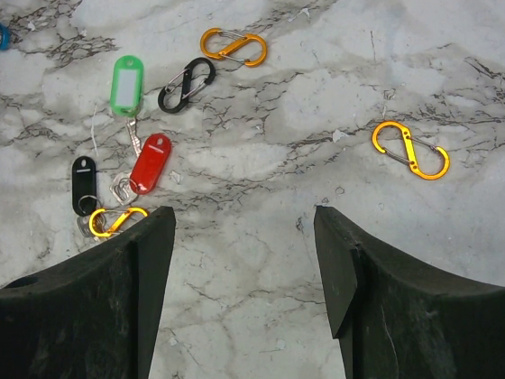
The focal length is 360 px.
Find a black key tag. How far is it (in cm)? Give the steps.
Pixel: (85, 201)
Edges: (83, 156), (84, 215)
Size in the image = sqrt((84 - 83)^2 + (215 - 156)^2) = 59 px
Actual size: about 4.8 cm
Distance = focal length * actual size / size in the image = 360 * 4.8 / 59 = 29.3 cm
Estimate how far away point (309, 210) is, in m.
0.24
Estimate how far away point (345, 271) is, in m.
0.10
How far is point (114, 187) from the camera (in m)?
0.28
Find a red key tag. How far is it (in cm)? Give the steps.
Pixel: (149, 165)
Edges: (137, 193), (163, 135)
Size in the image = sqrt((163 - 137)^2 + (193 - 135)^2) = 64 px
Actual size: about 4.9 cm
Distance = focal length * actual size / size in the image = 360 * 4.9 / 64 = 27.6 cm
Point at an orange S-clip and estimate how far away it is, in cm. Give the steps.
Pixel: (406, 132)
Edges: (375, 129), (447, 172)
Size in the image = sqrt((447 - 375)^2 + (172 - 129)^2) = 84 px
Actual size: about 5.1 cm
Distance = focal length * actual size / size in the image = 360 * 5.1 / 84 = 21.9 cm
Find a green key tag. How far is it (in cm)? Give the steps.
Pixel: (125, 91)
Edges: (123, 115), (130, 56)
Size in the image = sqrt((130 - 123)^2 + (115 - 56)^2) = 59 px
Actual size: about 4.8 cm
Distance = focal length * actual size / size in the image = 360 * 4.8 / 59 = 29.3 cm
